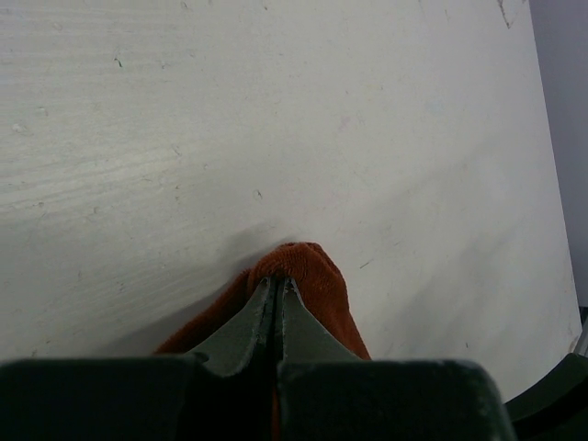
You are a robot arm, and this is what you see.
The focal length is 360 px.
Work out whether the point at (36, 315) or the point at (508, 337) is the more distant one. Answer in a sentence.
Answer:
The point at (508, 337) is deeper.
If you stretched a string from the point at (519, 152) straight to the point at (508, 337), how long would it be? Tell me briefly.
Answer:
About 7.7 in apart.
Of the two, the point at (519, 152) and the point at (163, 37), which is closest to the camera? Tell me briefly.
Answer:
Should be the point at (163, 37).
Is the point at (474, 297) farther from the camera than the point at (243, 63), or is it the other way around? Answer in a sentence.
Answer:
It would be the point at (474, 297).
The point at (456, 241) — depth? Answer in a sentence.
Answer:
That's 11.2 in.
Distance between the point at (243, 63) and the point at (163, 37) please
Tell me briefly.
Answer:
Roughly 1.5 in in a straight line.
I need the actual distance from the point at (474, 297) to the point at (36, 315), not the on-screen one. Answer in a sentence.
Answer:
The distance is about 11.8 in.
